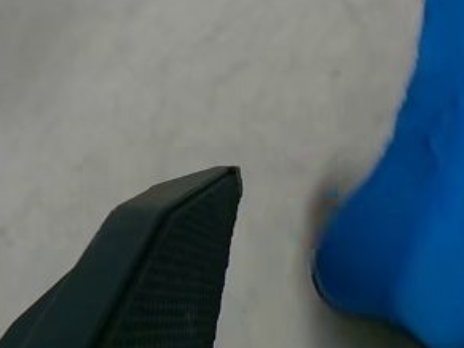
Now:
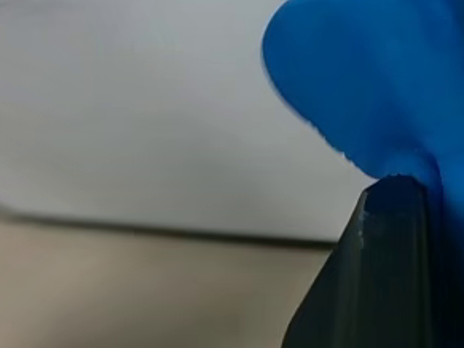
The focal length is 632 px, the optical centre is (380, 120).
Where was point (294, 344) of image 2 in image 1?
on the gripper
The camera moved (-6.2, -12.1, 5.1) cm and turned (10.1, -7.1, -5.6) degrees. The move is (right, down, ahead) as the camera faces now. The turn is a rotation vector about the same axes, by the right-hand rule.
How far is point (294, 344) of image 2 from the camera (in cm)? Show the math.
Same point in image 1: it moves with the camera, so can't triangulate
Depth ≈ 6.6 cm
